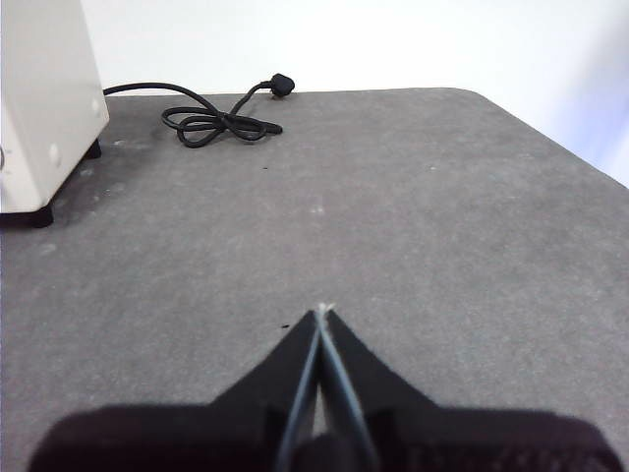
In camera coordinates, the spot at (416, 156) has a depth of 52.7 cm.
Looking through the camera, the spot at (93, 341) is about 27.5 cm away.
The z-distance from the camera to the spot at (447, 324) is 29.9 cm.
